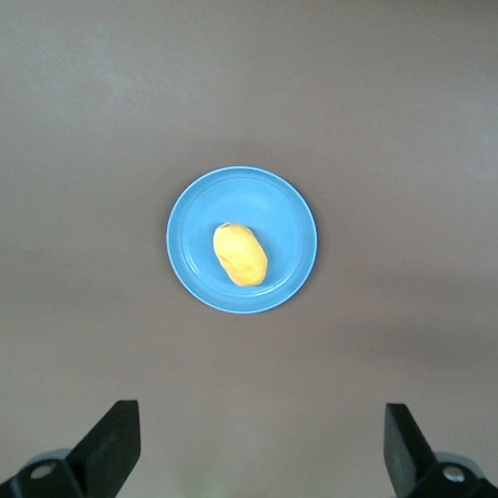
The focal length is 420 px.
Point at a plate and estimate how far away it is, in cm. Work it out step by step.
Position in the image: (244, 194)
Opposite edges: (166, 239), (316, 239)
Size in the image = 316 − 166 = 150 px
Actual size ≈ 19.9 cm
Depth = focal length × actual size / size in the image = 420 × 19.9 / 150 = 55.7 cm
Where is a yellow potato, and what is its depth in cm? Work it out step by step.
Position in the image: (239, 252)
Opposite edges: (221, 225), (259, 282)
Size in the image = √((259 − 221)² + (282 − 225)²) = 69 px
Actual size ≈ 8.8 cm
Depth = focal length × actual size / size in the image = 420 × 8.8 / 69 = 53.6 cm
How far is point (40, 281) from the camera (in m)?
0.586
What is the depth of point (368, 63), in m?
0.526
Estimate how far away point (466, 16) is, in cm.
51.4
